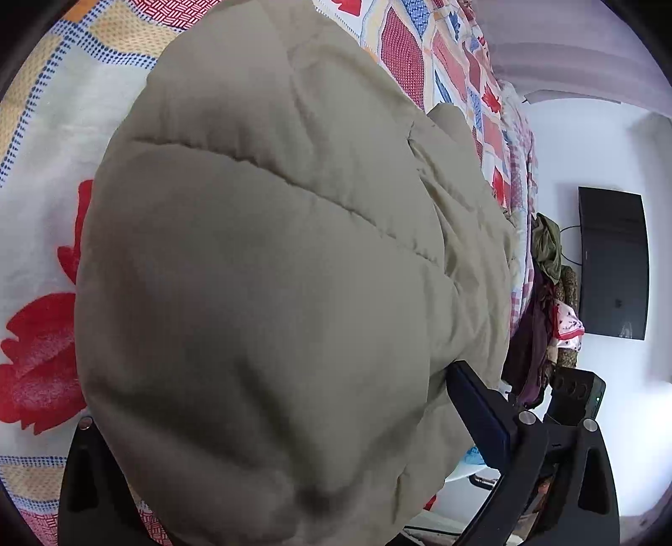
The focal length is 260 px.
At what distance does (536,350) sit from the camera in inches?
25.93

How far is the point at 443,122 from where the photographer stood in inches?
6.64

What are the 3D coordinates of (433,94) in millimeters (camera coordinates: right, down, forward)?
(127, -258, 259)

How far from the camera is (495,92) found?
52.5 centimetres

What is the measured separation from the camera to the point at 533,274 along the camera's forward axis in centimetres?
75.0

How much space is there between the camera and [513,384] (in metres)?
0.664

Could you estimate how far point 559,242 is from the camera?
0.714 m

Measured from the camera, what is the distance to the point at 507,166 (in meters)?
0.662

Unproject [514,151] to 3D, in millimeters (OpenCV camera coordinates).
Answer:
(691, -532, 743)

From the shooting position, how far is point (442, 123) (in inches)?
6.59

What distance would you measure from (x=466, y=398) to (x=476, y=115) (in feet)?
1.922

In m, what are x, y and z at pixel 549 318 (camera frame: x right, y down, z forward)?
(0.771, 0.116, 0.712)

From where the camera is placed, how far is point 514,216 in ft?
2.499
